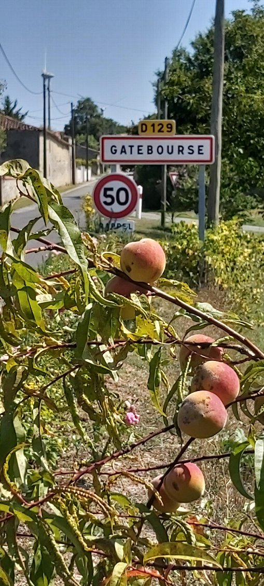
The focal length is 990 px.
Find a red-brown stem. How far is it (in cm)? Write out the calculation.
Position in the image: (161, 466)
Edges: (55, 473), (252, 452)
Size in pixels = √((252 − 55)² + (473 − 452)²) = 198 px
Actual size ≈ 26.7 cm
Depth = focal length × actual size ÷ size in pixels = 990 × 26.7 ÷ 198 = 133.5 cm
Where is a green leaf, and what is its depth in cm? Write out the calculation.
Position in the image: (70, 237)
Edges: (54, 201), (87, 295)
Size in pixels = √((87 − 54)² + (295 − 201)²) = 100 px
Actual size ≈ 12.2 cm
Depth = focal length × actual size ÷ size in pixels = 990 × 12.2 ÷ 100 = 120.8 cm
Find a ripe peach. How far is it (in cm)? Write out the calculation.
Position in the image: (202, 415)
Edges: (178, 423), (224, 406)
Size in pixels = √((224 − 178)² + (423 − 406)²) = 49 px
Actual size ≈ 6.3 cm
Depth = focal length × actual size ÷ size in pixels = 990 × 6.3 ÷ 49 = 127.3 cm
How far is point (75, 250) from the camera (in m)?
1.21
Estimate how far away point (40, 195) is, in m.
1.22
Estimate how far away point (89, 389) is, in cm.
130.6
